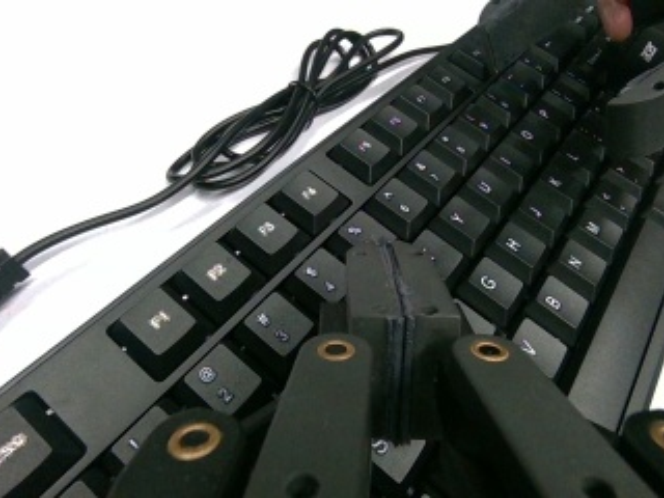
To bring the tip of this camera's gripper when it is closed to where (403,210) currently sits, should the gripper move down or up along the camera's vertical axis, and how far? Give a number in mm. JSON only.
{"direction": "up", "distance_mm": 20}

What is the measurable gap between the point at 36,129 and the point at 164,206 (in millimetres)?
60

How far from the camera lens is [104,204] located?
0.15m

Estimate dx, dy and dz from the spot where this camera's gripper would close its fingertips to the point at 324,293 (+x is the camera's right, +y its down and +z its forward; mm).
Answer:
(-15, 4, 8)

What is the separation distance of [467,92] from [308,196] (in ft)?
0.31

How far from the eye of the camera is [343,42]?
0.22 m

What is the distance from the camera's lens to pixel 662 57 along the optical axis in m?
0.23

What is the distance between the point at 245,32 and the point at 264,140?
0.09 meters

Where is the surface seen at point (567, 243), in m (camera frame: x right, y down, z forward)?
(0.078, -0.002, 0.146)

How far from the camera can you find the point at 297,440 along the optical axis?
51 millimetres

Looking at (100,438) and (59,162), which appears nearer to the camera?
(100,438)

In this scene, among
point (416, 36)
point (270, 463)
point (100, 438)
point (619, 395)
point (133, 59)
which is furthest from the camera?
point (416, 36)

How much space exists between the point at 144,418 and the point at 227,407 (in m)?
0.02

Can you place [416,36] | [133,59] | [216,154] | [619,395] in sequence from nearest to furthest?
[619,395]
[216,154]
[133,59]
[416,36]

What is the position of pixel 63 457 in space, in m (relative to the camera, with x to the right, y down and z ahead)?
(-0.055, 0.043, 0.093)

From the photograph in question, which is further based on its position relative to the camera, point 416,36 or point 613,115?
point 416,36

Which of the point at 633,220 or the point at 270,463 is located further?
the point at 633,220

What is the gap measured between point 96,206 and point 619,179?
190mm

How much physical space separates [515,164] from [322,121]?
80 mm

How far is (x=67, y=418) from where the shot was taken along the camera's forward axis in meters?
0.10

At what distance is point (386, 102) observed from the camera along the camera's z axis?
17.4 centimetres

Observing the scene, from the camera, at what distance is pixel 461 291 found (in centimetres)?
13.0

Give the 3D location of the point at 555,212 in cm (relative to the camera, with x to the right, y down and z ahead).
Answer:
(7.7, -1.3, 15.3)

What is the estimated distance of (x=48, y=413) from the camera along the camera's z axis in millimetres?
100

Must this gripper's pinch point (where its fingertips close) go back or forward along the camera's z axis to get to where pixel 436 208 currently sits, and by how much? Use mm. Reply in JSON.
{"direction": "forward", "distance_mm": 36}

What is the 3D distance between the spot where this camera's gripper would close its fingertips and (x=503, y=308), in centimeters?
4.1

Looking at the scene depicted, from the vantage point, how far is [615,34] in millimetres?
169
